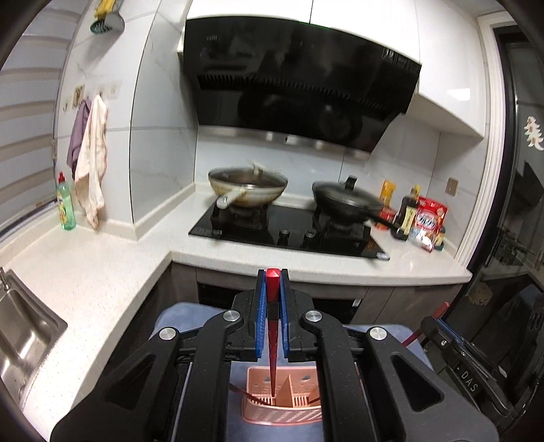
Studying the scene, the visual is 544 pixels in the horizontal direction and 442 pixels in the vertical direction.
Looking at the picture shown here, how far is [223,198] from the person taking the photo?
0.519m

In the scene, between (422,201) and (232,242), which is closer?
(232,242)

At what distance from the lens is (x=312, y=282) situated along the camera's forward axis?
640mm

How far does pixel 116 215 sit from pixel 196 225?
303 millimetres

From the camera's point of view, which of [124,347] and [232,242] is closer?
[124,347]

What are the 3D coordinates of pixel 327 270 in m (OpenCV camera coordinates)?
(0.170, 0.154, 0.627)

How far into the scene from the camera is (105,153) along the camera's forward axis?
0.474 metres

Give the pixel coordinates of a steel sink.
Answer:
(24,326)

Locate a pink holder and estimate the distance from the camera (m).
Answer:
(284, 394), 0.241 m

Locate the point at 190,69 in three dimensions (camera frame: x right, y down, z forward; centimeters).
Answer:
(-31.4, -57.4, 59.6)

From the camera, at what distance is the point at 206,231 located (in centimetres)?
71.8

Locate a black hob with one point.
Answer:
(289, 231)

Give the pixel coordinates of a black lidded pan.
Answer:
(347, 201)

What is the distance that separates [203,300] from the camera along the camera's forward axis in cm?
68.5

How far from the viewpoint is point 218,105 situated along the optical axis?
829mm

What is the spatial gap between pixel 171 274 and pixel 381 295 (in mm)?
764

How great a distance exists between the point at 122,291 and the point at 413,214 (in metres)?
1.172

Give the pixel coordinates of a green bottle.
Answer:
(66, 207)

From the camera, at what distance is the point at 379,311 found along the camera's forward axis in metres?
0.719

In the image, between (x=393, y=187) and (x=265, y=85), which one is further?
(x=393, y=187)

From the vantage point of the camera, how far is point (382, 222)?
0.606 m

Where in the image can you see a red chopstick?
[272,340]

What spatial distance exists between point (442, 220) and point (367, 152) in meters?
0.535
